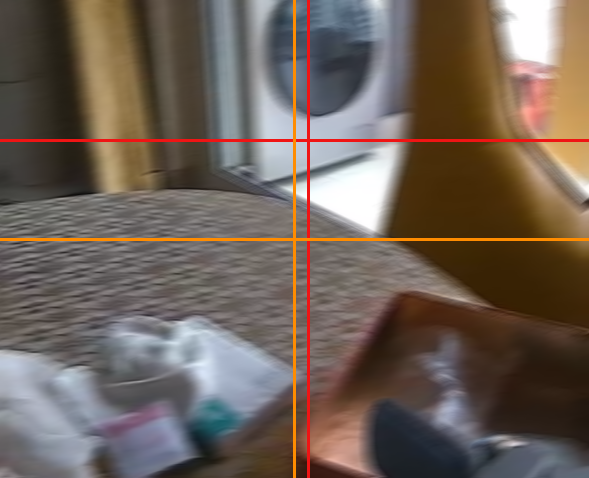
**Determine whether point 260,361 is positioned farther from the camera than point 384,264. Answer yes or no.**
no

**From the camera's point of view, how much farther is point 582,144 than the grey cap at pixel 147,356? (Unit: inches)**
21.7 inches

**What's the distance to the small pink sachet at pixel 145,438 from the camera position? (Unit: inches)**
15.4 inches

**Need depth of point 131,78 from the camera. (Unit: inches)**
69.1 inches

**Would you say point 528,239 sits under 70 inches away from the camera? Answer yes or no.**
yes

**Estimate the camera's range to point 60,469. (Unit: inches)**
13.9 inches

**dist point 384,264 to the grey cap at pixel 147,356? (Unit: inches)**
11.2 inches

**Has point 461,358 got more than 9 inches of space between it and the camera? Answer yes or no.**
yes

